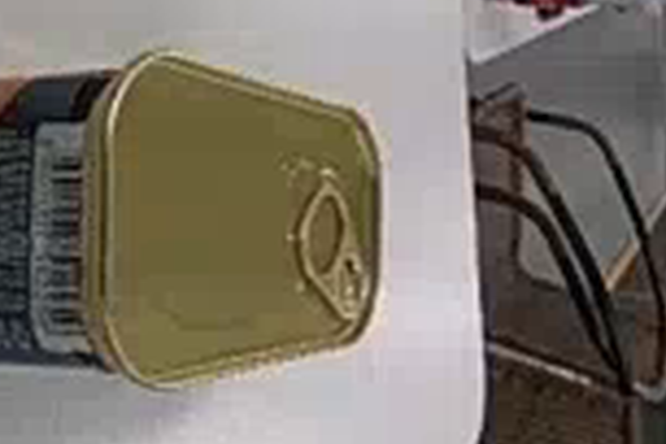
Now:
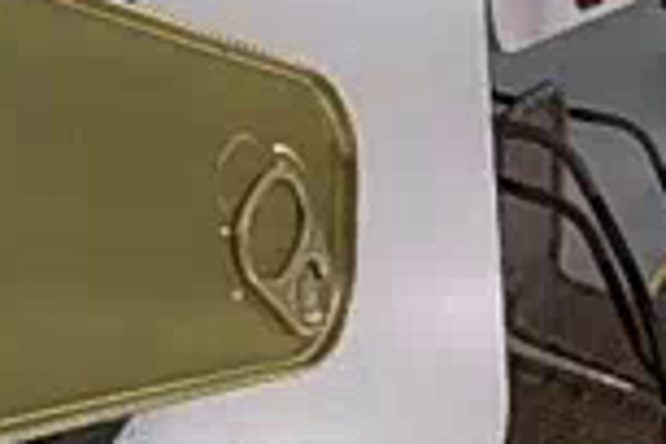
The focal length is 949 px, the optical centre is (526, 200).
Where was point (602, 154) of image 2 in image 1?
[561, 156]
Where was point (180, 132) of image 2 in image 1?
[263, 163]
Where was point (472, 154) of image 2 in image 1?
[453, 165]
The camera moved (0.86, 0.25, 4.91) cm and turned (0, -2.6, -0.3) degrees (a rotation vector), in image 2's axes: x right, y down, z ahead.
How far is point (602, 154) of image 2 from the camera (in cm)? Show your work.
In image 1: (561, 156)
Lens distortion: small
With the camera's turn undone = (561, 156) rotated by (0, 2.6, 0.3) degrees = (604, 156)
Disparity in x = 604 - 602 = 2 px, too small to triangulate
Estimated depth ≈ 483.8 cm
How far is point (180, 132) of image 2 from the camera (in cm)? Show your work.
In image 1: (263, 163)
Lens distortion: small
With the camera's turn undone = (263, 163) rotated by (0, 2.6, 0.3) degrees = (309, 162)
Disparity in x = 309 - 180 = 129 px
Pixels from centre = 309 - 526 = -217 px
Depth = (focal length · move right - pixels from centre · move ahead) / disparity = (949 · 0.86 - (-217) · 4.91) / 129 = (816.14 - (-1065.47)) / 129 = 1881.61 / 129 = 14.6 cm
